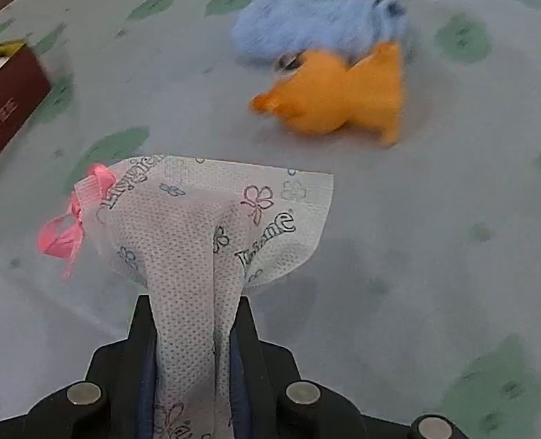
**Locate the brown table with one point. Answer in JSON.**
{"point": null}

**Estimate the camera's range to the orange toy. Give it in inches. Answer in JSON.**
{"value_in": 8.6}

